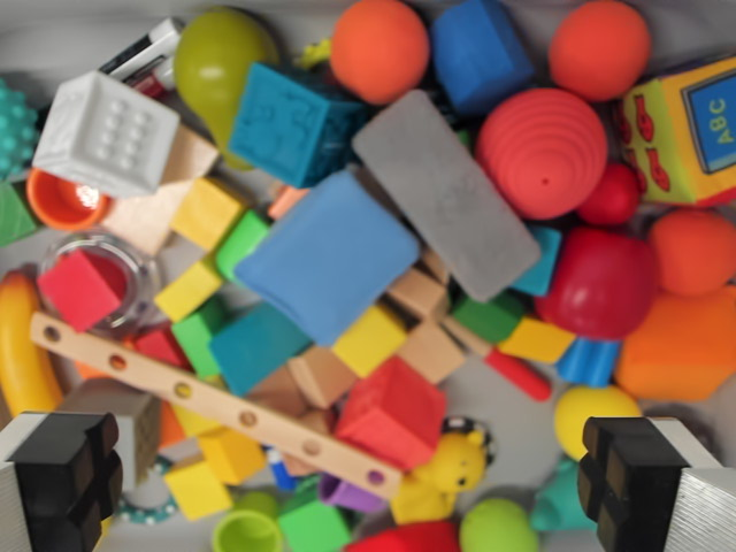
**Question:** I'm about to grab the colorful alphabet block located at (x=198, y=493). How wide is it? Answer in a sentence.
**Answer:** That'd be about 0.040 metres.

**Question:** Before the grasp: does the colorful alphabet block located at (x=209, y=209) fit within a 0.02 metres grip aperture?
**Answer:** No

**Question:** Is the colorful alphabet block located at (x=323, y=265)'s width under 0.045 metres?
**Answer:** No

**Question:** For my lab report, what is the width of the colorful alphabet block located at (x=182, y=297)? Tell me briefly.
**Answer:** 0.024 metres, roughly.

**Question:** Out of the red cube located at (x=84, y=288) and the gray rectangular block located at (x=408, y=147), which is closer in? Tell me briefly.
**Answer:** Should be the gray rectangular block.

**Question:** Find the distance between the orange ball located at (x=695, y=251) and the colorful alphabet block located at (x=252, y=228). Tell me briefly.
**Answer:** 0.297 metres

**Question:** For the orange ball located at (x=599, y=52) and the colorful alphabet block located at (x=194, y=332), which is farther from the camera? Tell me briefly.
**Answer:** The colorful alphabet block, I'd say.

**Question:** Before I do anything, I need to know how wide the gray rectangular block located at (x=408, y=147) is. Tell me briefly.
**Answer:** About 0.051 metres.

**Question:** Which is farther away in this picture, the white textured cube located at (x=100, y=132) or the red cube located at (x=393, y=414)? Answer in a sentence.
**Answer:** The red cube lies farther out.

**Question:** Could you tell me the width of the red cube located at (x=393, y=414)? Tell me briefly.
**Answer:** 0.074 metres wide.

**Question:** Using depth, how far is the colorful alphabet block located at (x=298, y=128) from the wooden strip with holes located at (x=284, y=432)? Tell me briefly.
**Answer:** About 0.211 metres apart.

